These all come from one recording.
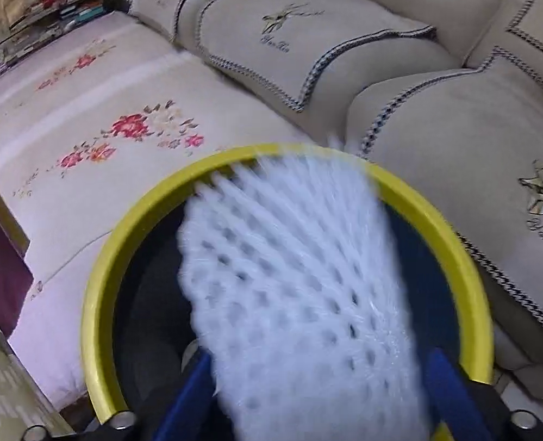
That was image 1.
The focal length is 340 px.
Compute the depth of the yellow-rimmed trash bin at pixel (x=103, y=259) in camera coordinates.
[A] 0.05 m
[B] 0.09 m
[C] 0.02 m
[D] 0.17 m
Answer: D
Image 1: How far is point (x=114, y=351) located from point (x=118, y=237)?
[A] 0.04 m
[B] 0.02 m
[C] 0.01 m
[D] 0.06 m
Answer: D
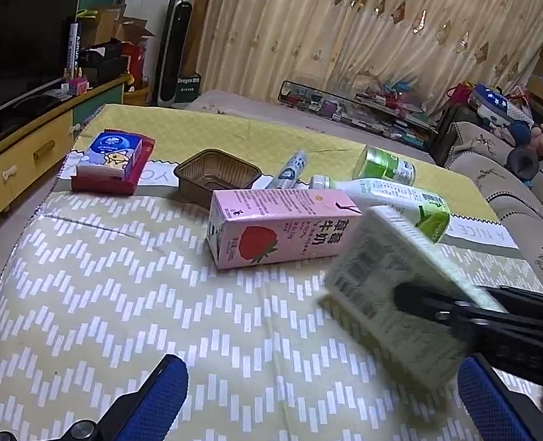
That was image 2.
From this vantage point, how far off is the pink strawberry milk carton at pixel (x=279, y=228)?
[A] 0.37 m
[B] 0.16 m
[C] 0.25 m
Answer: C
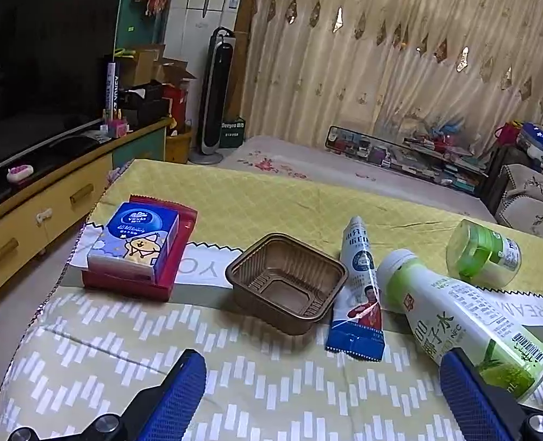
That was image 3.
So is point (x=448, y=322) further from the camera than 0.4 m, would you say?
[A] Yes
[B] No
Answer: B
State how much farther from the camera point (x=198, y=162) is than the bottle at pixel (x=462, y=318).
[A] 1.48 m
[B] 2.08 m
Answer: B
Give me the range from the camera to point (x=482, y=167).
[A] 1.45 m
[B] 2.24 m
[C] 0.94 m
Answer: B
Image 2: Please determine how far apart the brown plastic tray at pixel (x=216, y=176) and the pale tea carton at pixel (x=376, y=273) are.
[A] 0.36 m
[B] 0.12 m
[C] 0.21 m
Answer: C
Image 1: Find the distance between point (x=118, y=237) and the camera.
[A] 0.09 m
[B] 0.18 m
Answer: B
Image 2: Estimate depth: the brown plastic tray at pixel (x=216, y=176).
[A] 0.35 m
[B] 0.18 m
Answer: A
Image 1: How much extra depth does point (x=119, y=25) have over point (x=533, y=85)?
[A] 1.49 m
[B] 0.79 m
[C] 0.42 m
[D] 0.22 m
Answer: B
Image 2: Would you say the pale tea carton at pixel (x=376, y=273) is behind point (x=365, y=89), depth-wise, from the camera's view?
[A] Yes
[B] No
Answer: B
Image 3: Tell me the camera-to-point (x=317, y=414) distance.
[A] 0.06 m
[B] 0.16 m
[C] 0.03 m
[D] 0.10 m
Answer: B
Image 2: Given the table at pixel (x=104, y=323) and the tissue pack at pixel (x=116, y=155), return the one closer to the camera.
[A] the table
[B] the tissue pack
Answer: A
